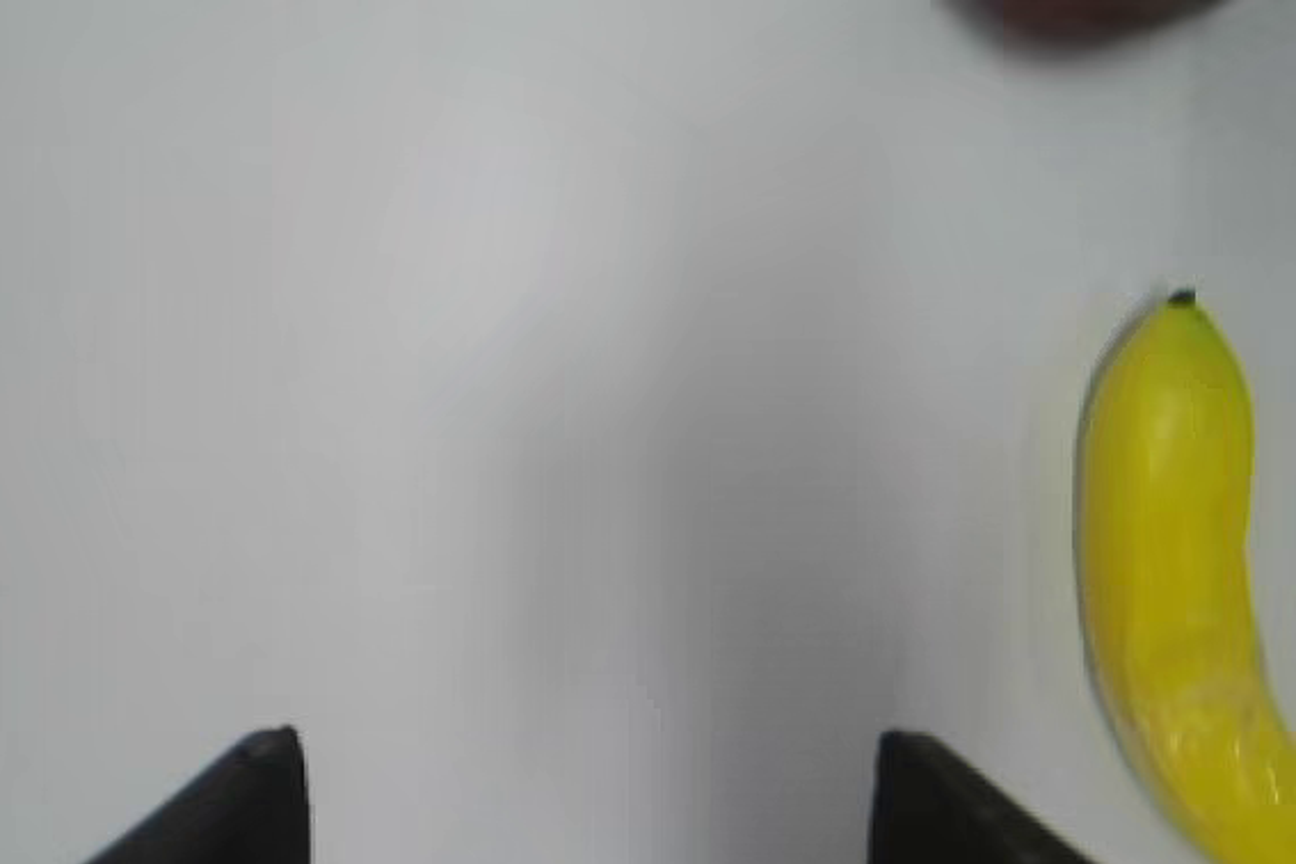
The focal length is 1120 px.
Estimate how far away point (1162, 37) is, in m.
0.261
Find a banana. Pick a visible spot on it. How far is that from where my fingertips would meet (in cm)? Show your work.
Where the fingertips would meet: pixel (592, 820), depth ≈ 12.0 cm
Banana: pixel (1182, 595), depth ≈ 25.9 cm
Forward = object depth - fingertip depth = 25.9 - 12.0 = 13.9 cm
Right of the fingertips ≈ 13.8 cm
Down from the fingertips ≈ -1.4 cm
Straight-line distance = √(forward² + right² + down²) = √(13.9² + 13.8² + (-1.4)²) = 19.6 cm
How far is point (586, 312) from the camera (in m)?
0.281
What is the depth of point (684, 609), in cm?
29.8
